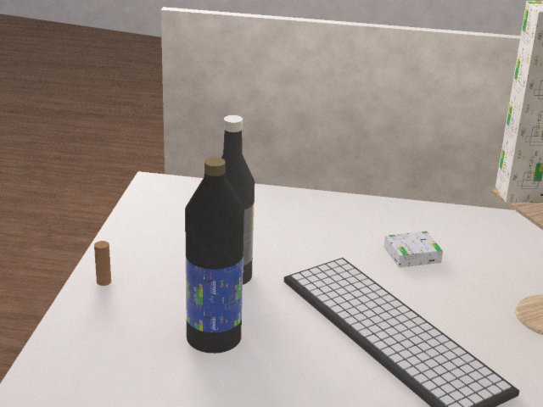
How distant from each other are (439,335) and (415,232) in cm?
30.8

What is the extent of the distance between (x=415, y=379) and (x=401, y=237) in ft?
1.32

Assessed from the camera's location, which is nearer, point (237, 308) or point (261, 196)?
point (237, 308)

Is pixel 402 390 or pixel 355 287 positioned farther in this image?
pixel 355 287

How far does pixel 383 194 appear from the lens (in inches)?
87.29

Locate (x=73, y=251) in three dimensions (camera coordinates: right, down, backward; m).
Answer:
(-0.727, 0.176, -3.406)

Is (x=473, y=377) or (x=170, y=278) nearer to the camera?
(x=473, y=377)

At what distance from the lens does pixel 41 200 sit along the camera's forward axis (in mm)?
3740

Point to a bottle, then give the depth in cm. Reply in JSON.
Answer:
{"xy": [214, 262], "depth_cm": 137.1}

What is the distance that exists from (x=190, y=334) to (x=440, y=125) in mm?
917

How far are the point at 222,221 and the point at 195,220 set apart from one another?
4.0 centimetres

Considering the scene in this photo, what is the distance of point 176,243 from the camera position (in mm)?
1738

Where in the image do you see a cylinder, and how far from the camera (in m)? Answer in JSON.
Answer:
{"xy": [103, 263], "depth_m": 1.584}

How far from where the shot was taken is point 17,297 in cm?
313.6

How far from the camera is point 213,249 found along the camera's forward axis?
1.36 metres

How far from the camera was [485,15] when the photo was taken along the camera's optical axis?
4.92m

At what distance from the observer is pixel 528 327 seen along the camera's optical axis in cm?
153.5

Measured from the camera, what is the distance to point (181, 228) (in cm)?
178.9

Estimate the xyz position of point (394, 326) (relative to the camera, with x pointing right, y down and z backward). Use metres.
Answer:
(0.198, 0.199, -1.500)
